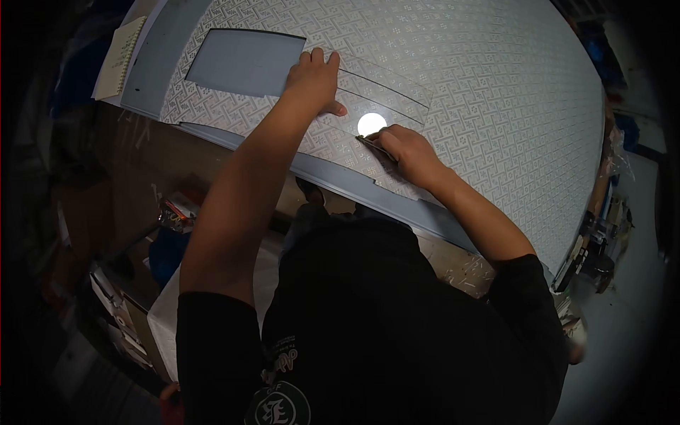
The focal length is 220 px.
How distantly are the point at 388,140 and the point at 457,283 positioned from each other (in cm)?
175.9

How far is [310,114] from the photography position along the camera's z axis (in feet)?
0.850

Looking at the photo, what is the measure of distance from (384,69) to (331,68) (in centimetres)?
12.9

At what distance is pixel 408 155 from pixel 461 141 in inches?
7.96

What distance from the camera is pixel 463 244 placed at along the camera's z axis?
0.488 meters

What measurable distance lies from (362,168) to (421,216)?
0.578 feet

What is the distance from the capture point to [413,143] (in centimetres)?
32.8

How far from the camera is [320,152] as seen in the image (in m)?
0.417

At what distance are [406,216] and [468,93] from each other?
0.330 m

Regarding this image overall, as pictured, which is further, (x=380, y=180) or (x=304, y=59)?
(x=380, y=180)

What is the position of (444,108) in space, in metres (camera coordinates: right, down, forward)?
(0.224, -0.216, 0.393)

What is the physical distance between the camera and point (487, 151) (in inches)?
16.62

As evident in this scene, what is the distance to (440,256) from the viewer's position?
1584 millimetres

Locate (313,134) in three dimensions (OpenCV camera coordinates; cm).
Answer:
(-5.3, -14.6, 40.5)

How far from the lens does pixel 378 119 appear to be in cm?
155.4

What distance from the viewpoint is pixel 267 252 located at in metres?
1.207

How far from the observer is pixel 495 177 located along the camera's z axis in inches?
17.42

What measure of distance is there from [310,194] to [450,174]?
1.038 metres

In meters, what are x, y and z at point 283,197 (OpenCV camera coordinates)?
(-0.388, -0.083, 1.463)
